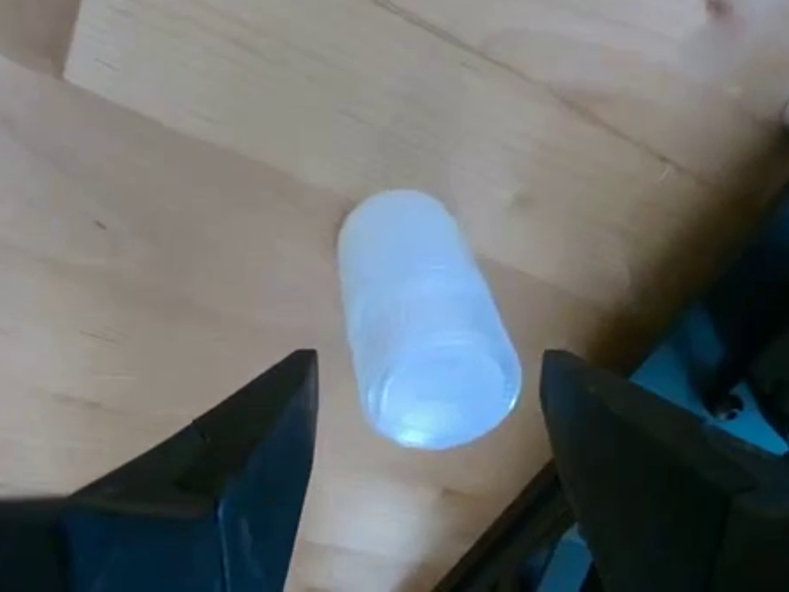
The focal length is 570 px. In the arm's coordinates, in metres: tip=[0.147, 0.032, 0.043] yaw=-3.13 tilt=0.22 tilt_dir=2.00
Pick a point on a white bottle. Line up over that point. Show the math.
White bottle: at (437, 370)
Spot straight below the gripper: (444, 366)
Offset right in the picture ≈ -0.002 m
Offset up in the picture ≈ -0.001 m
Picture right, in the arm's axes = (cos(yaw), sin(yaw)) = (cos(-3.13), sin(-3.13)) = (-1.000, -0.012)
Picture up, in the arm's axes = (-sin(yaw), cos(yaw)) = (0.012, -1.000)
Move = offset right * picture right + offset up * picture up = -0.002 * (-1.000, -0.012) + (-0.001) * (0.012, -1.000) = (0.002, 0.001) m
Target = tip + move = (0.147, 0.032) + (0.002, 0.001) = (0.149, 0.033) m
Length of the move = sqrt(0.002^2 + 0.001^2) = 0.002 m
Lined up before moving (within 0.02 m)? 0.002 < 0.02, so yes
